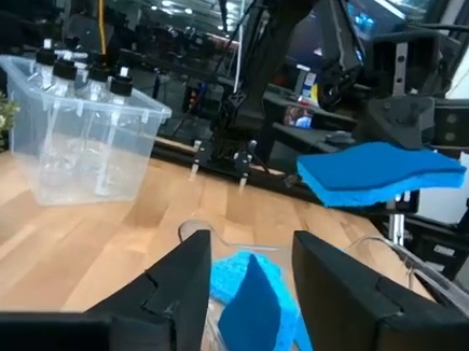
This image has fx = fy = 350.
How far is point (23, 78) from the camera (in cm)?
43.8
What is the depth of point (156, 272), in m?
0.07
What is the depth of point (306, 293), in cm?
9.0
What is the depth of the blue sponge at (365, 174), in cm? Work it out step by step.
Real size ~ 10.6 cm
Edges: (308, 186), (448, 158)
Size in pixels = sqrt((448 - 308)**2 + (186 - 158)**2) = 143 px
Distance = focal length * real size / size in pixels = 350 * 10.6 / 143 = 25.9 cm
